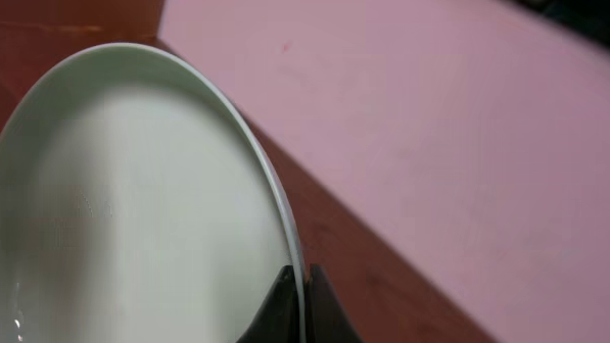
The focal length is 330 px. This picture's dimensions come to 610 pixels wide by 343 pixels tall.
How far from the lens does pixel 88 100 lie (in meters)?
0.138

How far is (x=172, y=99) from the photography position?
0.421ft

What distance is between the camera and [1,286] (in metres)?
0.141

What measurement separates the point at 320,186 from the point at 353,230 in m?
0.105

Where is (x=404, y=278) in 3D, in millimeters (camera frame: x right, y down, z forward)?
(153, 165, 513)

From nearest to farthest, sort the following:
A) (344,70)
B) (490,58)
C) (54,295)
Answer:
1. (54,295)
2. (490,58)
3. (344,70)

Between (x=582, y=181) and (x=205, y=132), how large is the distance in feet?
1.517

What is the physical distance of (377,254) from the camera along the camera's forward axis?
52.9cm

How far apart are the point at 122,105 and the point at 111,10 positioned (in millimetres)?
716

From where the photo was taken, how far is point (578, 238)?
413mm

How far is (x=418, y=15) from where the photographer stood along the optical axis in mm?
469

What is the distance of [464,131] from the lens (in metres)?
0.461

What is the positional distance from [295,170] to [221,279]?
0.506 metres

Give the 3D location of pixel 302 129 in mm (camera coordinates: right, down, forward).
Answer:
(-4, -78, 614)

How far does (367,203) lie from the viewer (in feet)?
1.870

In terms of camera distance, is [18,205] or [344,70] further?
[344,70]

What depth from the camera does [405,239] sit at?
0.544m

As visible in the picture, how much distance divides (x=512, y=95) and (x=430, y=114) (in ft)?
0.333

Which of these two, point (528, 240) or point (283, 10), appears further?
point (283, 10)

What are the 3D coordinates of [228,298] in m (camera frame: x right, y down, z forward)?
(-0.025, 0.042, 0.108)

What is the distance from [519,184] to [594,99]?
12.3 cm

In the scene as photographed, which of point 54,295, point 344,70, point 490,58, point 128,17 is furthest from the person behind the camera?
point 128,17

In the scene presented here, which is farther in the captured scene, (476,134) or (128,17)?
(128,17)
